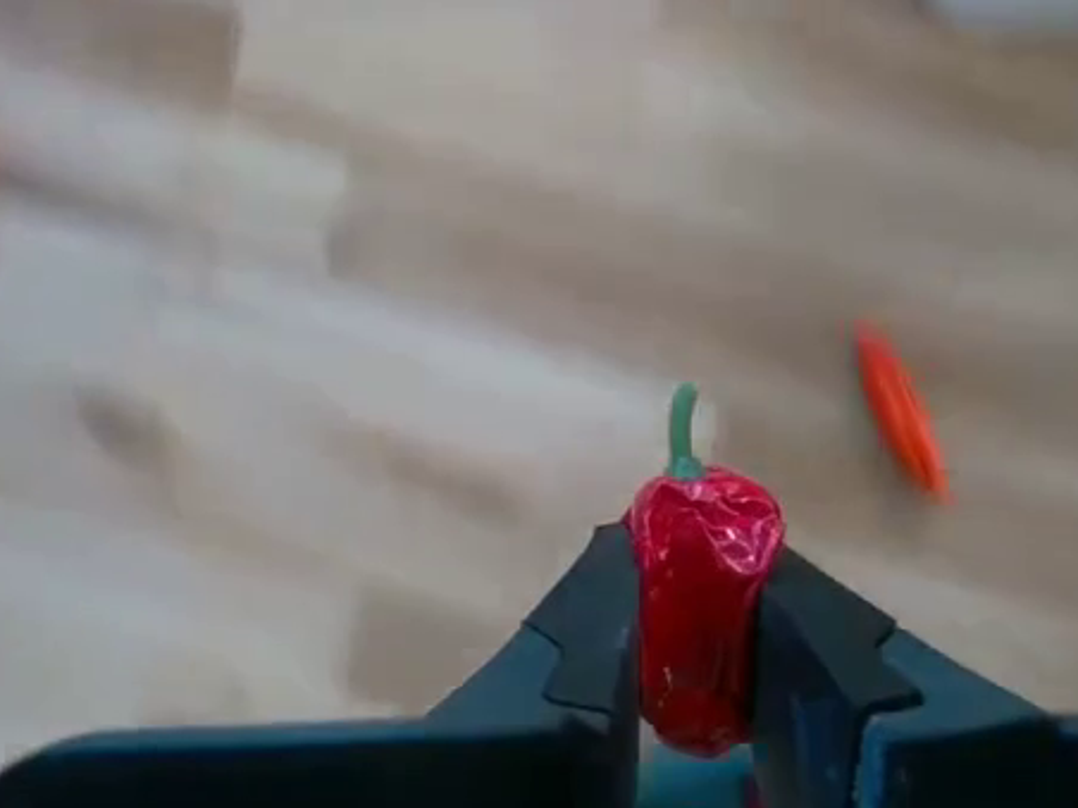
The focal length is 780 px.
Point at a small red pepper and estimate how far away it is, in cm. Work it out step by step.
Pixel: (702, 573)
Opposite edges: (641, 576), (772, 567)
Span in the image = √((772 − 641)² + (576 − 567)²) = 131 px
True span ≈ 1.5 cm
Depth = focal length × true span ÷ span in the image = 780 × 1.5 ÷ 131 = 8.9 cm
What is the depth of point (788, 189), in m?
0.248
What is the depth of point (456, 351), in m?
0.259
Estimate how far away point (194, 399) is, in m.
0.267
